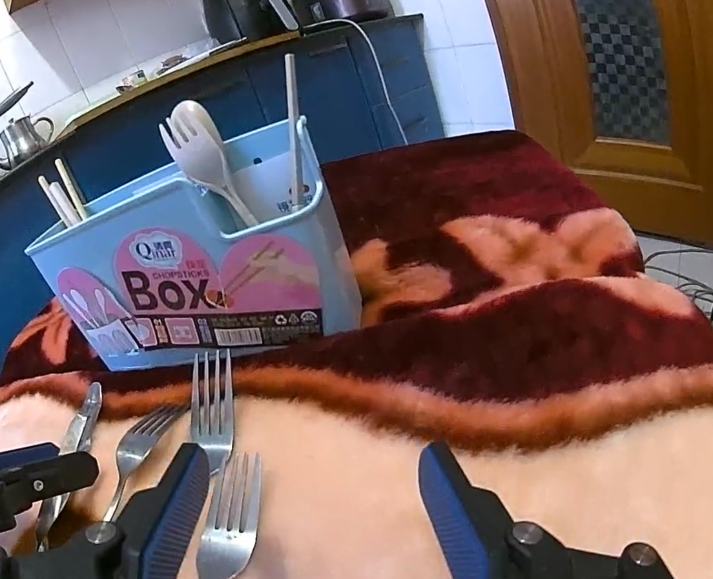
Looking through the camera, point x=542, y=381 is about 6.3 inches away.
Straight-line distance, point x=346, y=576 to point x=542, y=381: 4.2 inches.
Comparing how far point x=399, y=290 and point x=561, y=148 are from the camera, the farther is point x=561, y=148.
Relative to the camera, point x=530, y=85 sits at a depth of 44.9 inches.
